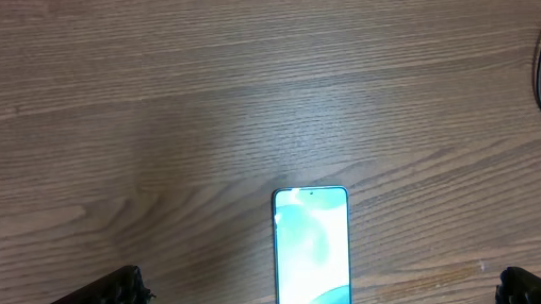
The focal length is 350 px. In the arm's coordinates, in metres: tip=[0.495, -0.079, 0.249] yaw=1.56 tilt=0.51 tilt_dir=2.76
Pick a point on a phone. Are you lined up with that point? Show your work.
Phone: pixel (310, 212)
Going straight down, the gripper lands at: (259, 202)
Error right in the image ≈ 0.049 m
Error up in the image ≈ -0.008 m
Image right, in the arm's axes = (cos(yaw), sin(yaw)) = (cos(1.56), sin(1.56)) = (0.011, 1.000)
Image up, in the arm's axes = (-sin(yaw), cos(yaw)) = (-1.000, 0.011)
Move = error right · image right + error up · image up = 0.049 · (0.011, 1.000) + (-0.008) · (-1.000, 0.011) = (0.009, 0.049) m
Target = tip + move = (0.495, -0.079) + (0.009, 0.049) = (0.504, -0.030) m
Distance to move = √(0.009² + 0.049²) = 0.050 m
Lined up (within 0.02 m)? 0.050 ≥ 0.02, so no
